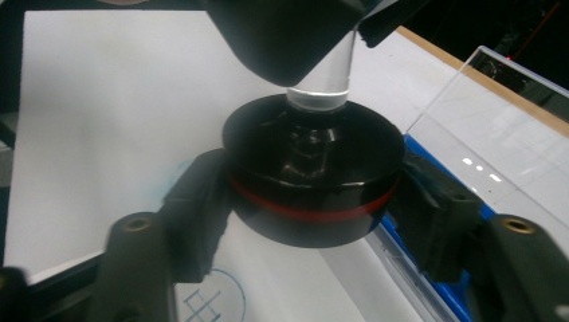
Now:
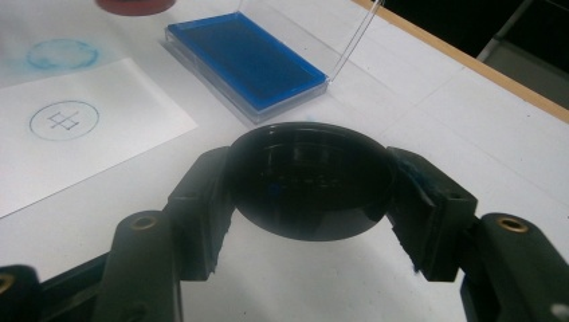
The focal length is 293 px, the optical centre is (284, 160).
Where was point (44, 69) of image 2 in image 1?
hidden
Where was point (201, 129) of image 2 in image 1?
out of view
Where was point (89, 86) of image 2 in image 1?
[234, 241]
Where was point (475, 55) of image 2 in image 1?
out of view
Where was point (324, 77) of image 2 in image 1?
hidden
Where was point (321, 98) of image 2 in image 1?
hidden
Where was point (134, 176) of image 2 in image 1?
out of view
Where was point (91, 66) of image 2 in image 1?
hidden
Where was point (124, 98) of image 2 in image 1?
[275, 269]
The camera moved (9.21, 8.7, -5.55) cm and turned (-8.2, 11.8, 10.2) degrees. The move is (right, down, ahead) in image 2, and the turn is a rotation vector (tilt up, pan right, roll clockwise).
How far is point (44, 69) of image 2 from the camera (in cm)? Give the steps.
In image 1: hidden, so can't triangulate
Depth by eye ≈ 22.3 cm
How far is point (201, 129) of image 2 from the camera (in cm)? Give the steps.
In image 1: out of view, so can't triangulate
Depth by eye ≈ 21.6 cm
